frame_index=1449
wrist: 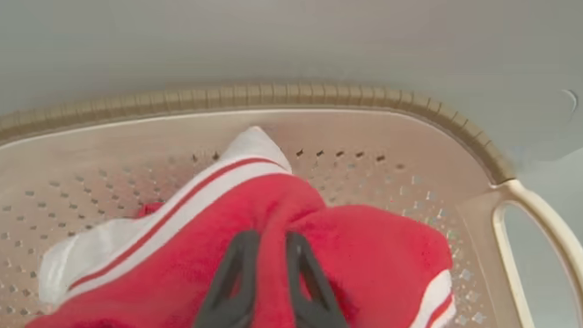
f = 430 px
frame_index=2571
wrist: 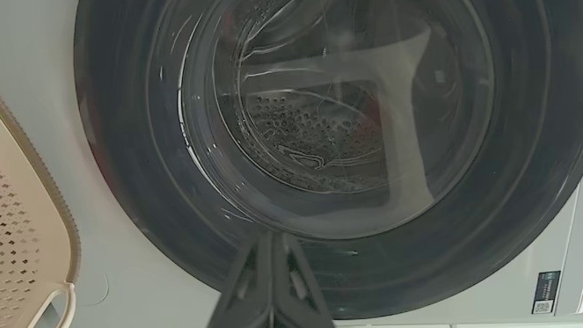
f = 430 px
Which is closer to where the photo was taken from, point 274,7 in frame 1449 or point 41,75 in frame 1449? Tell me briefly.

Point 274,7 in frame 1449 is in front.

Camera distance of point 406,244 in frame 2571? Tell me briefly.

Its depth is about 45.2 cm.

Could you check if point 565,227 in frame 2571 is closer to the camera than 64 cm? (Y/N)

Y.

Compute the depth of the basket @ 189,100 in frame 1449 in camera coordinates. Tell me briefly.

The camera is 19.9 cm from the basket @ 189,100 in frame 1449.

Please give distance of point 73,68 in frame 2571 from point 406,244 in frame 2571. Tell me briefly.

About 37.8 cm apart.

